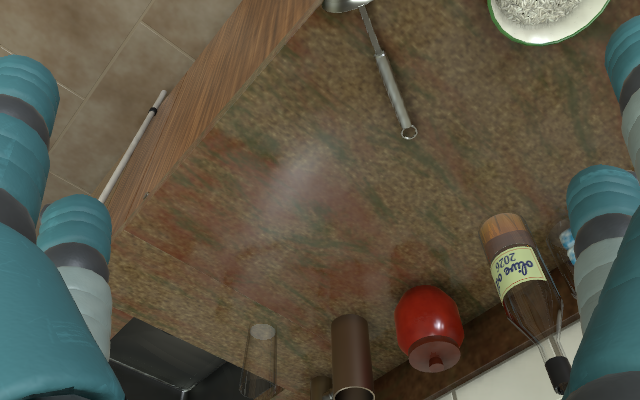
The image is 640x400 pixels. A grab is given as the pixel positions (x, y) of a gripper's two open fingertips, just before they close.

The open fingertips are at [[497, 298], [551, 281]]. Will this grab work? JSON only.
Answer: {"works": false, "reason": "misses"}

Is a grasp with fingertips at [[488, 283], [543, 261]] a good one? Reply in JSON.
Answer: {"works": true}

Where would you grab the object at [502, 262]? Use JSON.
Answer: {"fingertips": [[489, 281], [543, 262]]}

